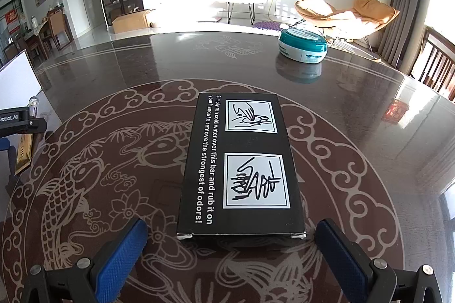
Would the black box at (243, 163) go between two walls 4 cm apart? Nope.
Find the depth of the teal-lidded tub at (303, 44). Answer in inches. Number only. 8.8
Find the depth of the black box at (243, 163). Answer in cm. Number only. 10.1
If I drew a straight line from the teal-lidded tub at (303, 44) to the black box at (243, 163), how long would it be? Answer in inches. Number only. 8.7
